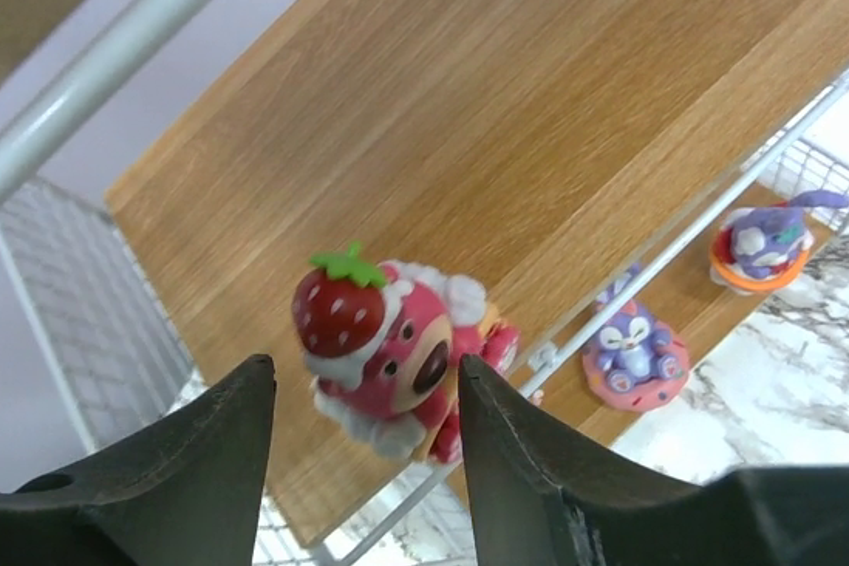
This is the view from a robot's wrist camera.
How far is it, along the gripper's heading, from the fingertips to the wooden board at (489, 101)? 108mm.
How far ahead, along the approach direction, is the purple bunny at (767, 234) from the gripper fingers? 142mm.
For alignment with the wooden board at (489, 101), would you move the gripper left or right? Right.
